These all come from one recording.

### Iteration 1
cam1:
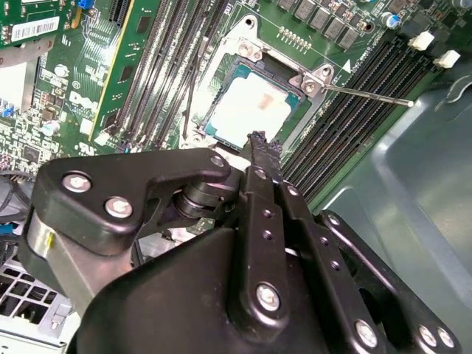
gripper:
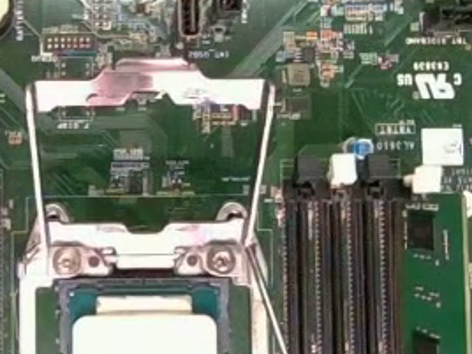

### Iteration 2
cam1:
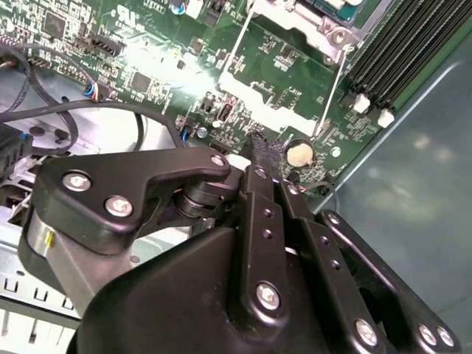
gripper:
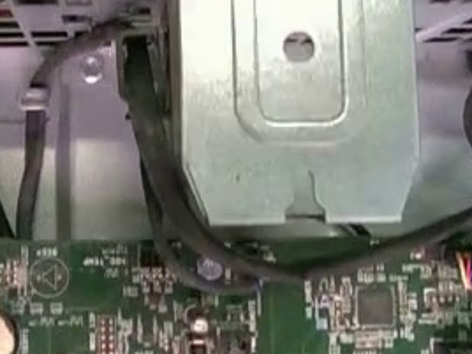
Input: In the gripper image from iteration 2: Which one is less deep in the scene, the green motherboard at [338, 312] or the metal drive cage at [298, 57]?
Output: It's the metal drive cage.
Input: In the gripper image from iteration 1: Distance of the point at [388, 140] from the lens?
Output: Maybe 23.0 centimetres.
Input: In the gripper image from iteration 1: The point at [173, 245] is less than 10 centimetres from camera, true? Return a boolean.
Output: false
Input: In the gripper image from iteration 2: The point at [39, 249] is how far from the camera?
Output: Close to 21.5 centimetres.
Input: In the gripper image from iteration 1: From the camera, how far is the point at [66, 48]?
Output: It's roughly 21.2 centimetres from the lens.
